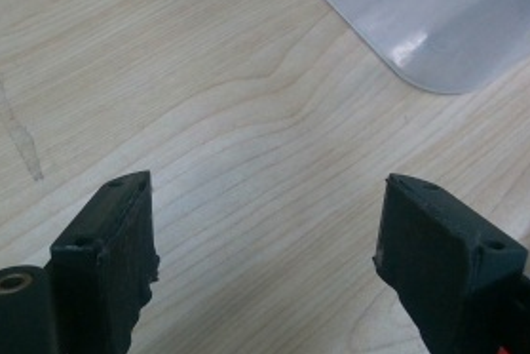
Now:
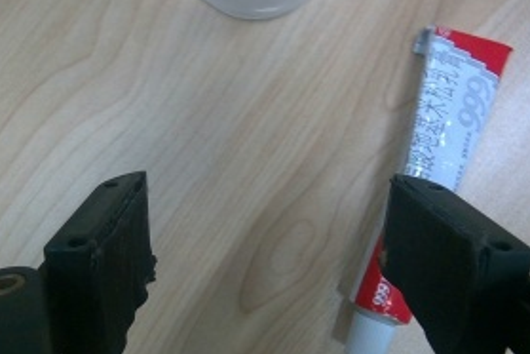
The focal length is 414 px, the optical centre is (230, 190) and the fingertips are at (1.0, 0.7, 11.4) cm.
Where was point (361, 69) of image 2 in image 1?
[519, 160]
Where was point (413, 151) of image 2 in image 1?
out of view
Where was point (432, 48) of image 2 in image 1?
out of view
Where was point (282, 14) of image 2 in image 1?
[453, 93]
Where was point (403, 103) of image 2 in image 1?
out of view
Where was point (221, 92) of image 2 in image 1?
[381, 140]
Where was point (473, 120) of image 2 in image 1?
out of view
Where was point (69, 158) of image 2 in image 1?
[221, 153]
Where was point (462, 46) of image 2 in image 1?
out of view
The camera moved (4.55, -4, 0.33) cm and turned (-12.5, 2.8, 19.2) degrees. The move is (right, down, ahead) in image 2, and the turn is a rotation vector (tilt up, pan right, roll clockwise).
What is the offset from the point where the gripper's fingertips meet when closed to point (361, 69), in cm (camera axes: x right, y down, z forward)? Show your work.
Same point in image 1: (519, 160)
Lens distortion: small
With the camera's turn undone = (519, 160) rotated by (12.5, -2.8, -19.2) degrees = (466, -25)
Shift in x = 466 - 361 = 105 px
Pixels from centre = 466 - 230 = 236 px
Depth = (focal length * move right - pixels from centre * move ahead) / shift = (414 * 4.55 - 236 * 0.33) / 105 = (1883.7 - 77.88) / 105 = 1805.82 / 105 = 17.2 cm
Right of the camera = (x - centre x) * depth / focal length = (361 - 230) * 17.2 / 414 = 5.4 cm
Down from the camera = (y - centre y) * depth / focal length = (69 - 190) * 17.2 / 414 = -5.0 cm
From the fingertips = (right, down, depth) - fingertips = (5.4, -5.0, 17.2) - (1.0, 0.7, 11.4) = (4.4, -5.7, 5.8) cm
If I closed now, would that point be between the fingertips? no
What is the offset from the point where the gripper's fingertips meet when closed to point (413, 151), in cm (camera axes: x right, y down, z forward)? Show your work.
Same point in image 1: out of view, so can't triangulate
Estimated depth ~ 14.7 cm
Right of the camera = (x - centre x) * depth / focal length = (413 - 230) * 14.7 / 414 = 6.5 cm
Down from the camera = (y - centre y) * depth / focal length = (151 - 190) * 14.7 / 414 = -1.4 cm
From the fingertips = (right, down, depth) - fingertips = (6.5, -1.4, 14.7) - (1.0, 0.7, 11.4) = (5.5, -2.1, 3.3) cm
If I closed now, would that point be between the fingertips? no
